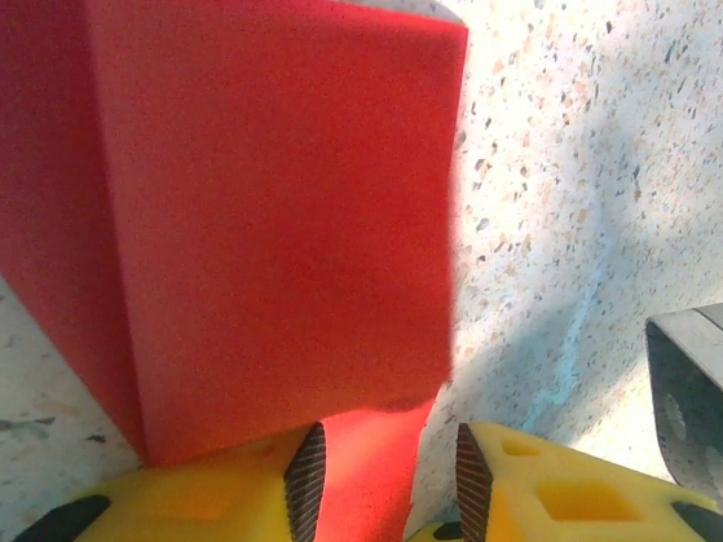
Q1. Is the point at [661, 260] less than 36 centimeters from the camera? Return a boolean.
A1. True

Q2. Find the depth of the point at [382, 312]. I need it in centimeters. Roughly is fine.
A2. It's about 9 centimeters away.

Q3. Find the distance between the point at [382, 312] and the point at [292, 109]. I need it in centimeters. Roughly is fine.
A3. Estimated: 4 centimeters.

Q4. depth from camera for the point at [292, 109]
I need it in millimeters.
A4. About 65 millimeters.

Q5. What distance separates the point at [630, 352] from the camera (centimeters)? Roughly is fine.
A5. It's about 20 centimeters away.

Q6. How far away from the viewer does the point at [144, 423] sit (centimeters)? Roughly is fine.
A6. Its depth is about 7 centimeters.

